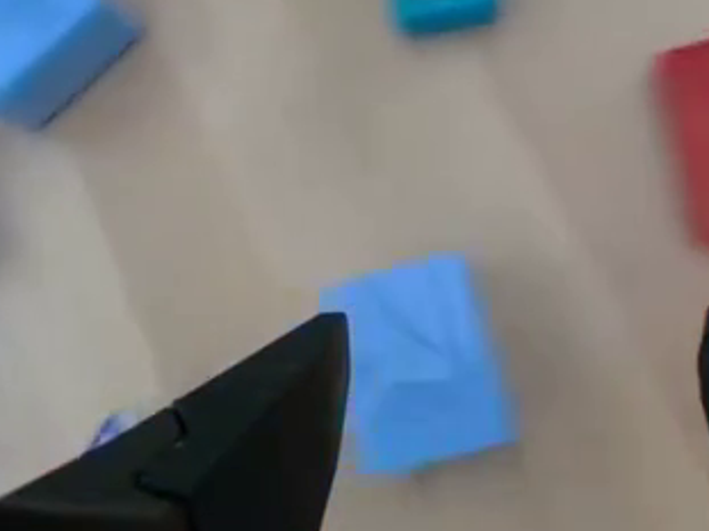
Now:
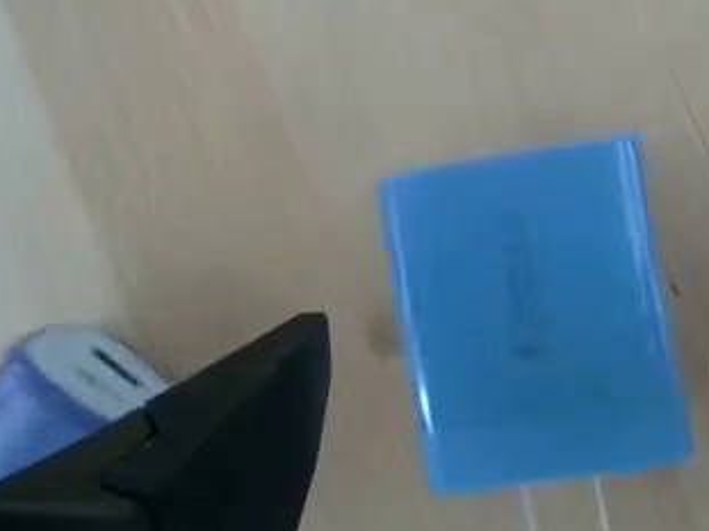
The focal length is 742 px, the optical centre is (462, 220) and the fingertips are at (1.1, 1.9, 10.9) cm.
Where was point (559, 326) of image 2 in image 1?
[435, 361]
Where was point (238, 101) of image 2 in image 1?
[235, 257]
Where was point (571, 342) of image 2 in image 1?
[441, 371]
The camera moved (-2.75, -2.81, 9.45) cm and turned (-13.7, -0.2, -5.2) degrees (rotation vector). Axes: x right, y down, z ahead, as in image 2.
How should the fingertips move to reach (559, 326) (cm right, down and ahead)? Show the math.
Same point in image 1: (435, 361)
Lens distortion: small
Corrected for the turn = (435, 361) rotated by (13.7, 0.2, 5.2) degrees = (434, 179)
Shift in y = 179 − 326 = -147 px
Pixels from centre = 179 − 220 = -41 px
Depth = (focal length × move down − pixels from centre × move ahead) / shift = (742 × (-2.81) − (-41) × 9.45) / (-147) = (-2085.02 − (-387.45)) / (-147) = -1697.57 / (-147) = 11.5 cm
Right of the camera = (x − centre x) × depth / focal length = (559 − 462) × 11.5 / 742 = 1.5 cm
Down from the camera = (y − centre y) × depth / focal length = (326 − 220) × 11.5 / 742 = 1.6 cm
Offset = (right, down, depth) − fingertips = (1.5, 1.6, 11.5) − (1.1, 1.9, 10.9) = (0.4, -0.3, 0.6) cm
Would the fingertips close on that exact spot? maybe
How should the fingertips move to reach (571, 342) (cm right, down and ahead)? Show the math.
Same point in image 1: (441, 371)
Lens distortion: small
Corrected for the turn = (441, 371) rotated by (13.7, 0.2, 5.2) degrees = (439, 189)
Shift in y = 189 − 342 = -153 px
Pixels from centre = 189 − 220 = -31 px
Depth = (focal length × move down − pixels from centre × move ahead) / shift = (742 × (-2.81) − (-31) × 9.45) / (-153) = (-2085.02 − (-292.95)) / (-153) = -1792.07 / (-153) = 11.7 cm
Right of the camera = (x − centre x) × depth / focal length = (571 − 462) × 11.7 / 742 = 1.7 cm
Down from the camera = (y − centre y) × depth / focal length = (342 − 220) × 11.7 / 742 = 1.9 cm
Offset = (right, down, depth) − fingertips = (1.7, 1.9, 11.7) − (1.1, 1.9, 10.9) = (0.6, 0.0, 0.8) cm
Would the fingertips close on that exact spot? maybe
